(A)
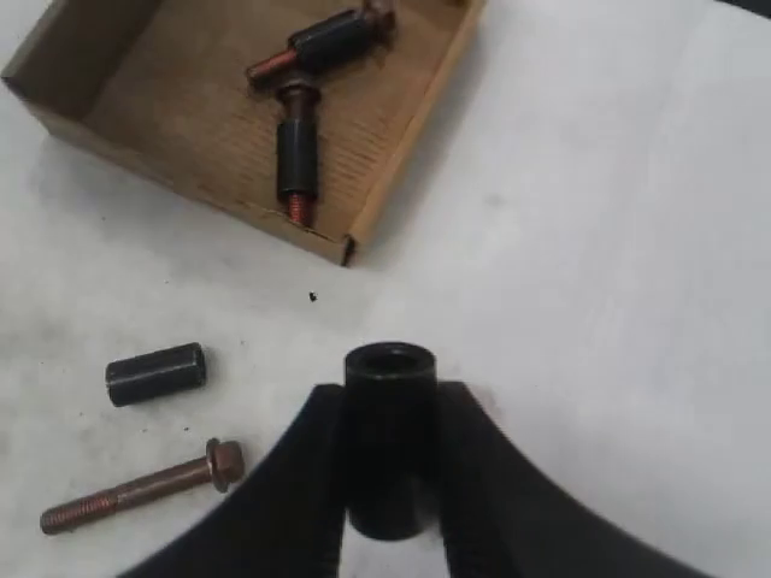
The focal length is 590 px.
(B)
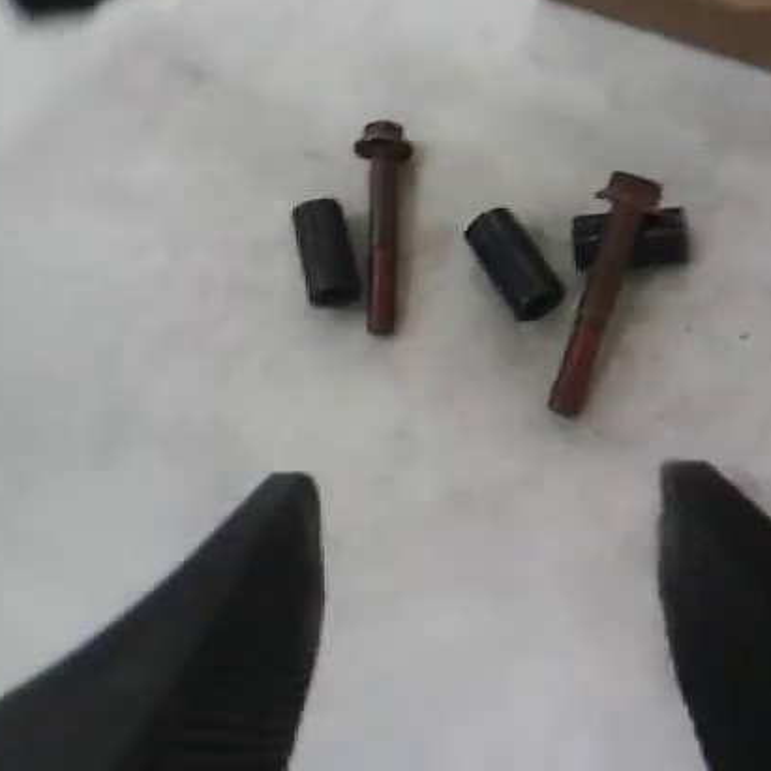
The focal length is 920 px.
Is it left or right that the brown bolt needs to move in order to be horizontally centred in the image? Left
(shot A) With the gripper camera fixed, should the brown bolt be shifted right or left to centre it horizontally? Right
